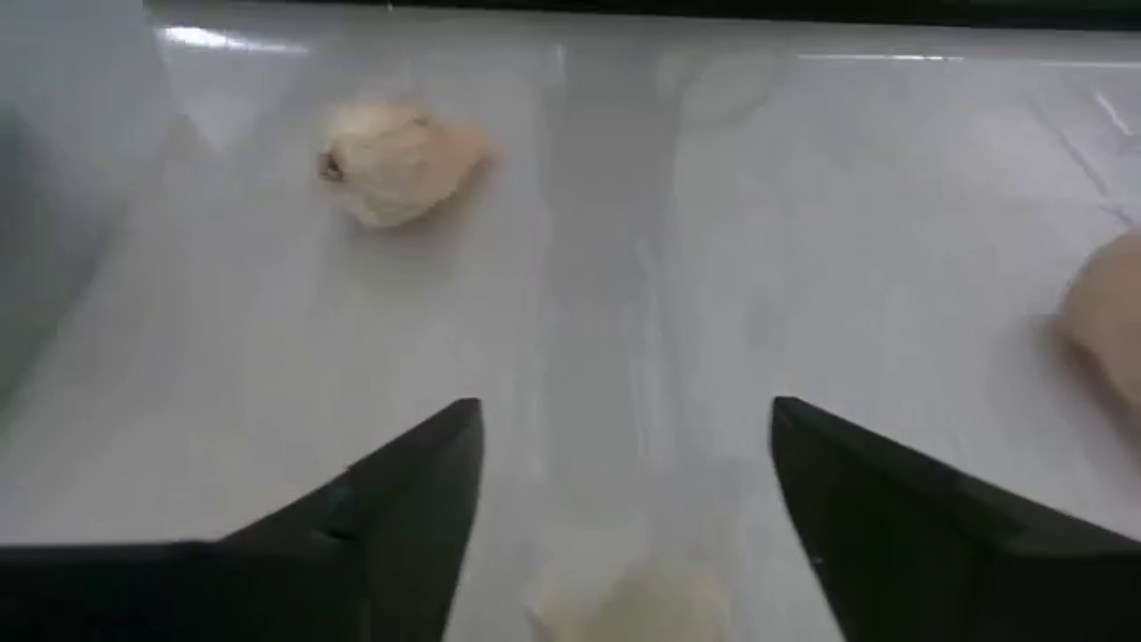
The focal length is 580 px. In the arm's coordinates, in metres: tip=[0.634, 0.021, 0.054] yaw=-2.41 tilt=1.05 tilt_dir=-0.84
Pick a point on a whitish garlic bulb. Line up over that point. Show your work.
Whitish garlic bulb: pixel (635, 598)
Spot straight below the gripper: (612, 512)
Error right in the picture ≈ 0.005 m
Error up in the picture ≈ -0.020 m
Picture right, in the arm's axes = (cos(yaw), sin(yaw)) = (cos(-2.41), sin(-2.41)) = (-0.744, -0.668)
Picture up, in the arm's axes = (-sin(yaw), cos(yaw)) = (0.668, -0.744)
Move = error right × picture right + error up × picture up = 0.005 × (-0.744, -0.668) + (-0.020) × (0.668, -0.744) = (-0.017, 0.012) m
New position = tip + move = (0.634, 0.021) + (-0.017, 0.012) = (0.617, 0.033) m
Distance to move = √((-0.017)² + 0.012²) = 0.021 m
Already lined up (within 0.02 m)? 0.021 ≥ 0.02, so no
